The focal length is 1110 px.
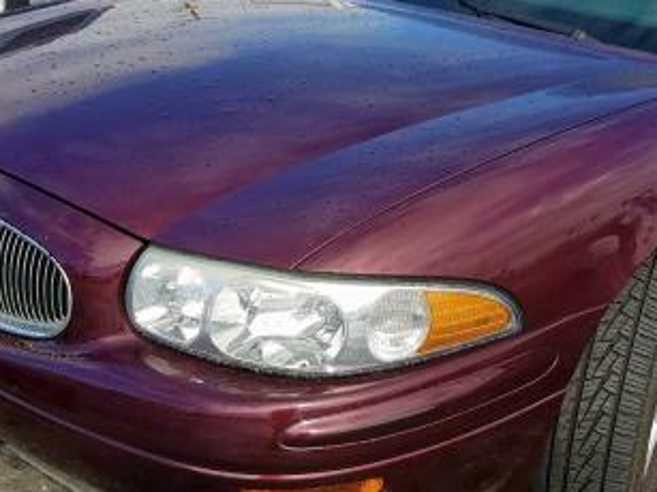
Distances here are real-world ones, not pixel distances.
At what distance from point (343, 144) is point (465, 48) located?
0.67 m

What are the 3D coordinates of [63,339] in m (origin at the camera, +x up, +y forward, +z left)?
(-0.15, 1.87, 0.43)

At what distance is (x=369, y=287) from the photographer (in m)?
1.74

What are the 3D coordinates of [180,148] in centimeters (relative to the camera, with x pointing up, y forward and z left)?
(17, 198, 26)

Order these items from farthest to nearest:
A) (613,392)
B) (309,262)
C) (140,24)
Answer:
(140,24), (613,392), (309,262)

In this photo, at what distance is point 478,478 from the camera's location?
195 cm

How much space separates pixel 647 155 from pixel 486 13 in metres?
0.90

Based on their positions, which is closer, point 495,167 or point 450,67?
point 495,167

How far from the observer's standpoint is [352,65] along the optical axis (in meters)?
2.37

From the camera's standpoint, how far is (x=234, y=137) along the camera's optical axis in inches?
79.1

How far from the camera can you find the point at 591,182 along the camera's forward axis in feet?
6.46

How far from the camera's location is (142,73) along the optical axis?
2.33 metres

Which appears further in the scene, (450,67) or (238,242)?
(450,67)

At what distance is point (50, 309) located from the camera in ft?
6.25

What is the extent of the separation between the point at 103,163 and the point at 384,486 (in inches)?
28.7

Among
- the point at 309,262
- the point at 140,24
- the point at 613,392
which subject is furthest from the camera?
the point at 140,24

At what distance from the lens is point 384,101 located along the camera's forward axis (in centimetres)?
217

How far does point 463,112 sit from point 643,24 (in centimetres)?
82

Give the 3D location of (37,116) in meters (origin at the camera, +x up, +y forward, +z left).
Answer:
(0.25, 2.14, 0.55)

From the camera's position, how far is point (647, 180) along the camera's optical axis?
206cm

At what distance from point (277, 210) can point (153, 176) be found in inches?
9.7

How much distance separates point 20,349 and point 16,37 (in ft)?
3.48

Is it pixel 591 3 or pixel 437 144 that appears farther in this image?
pixel 591 3
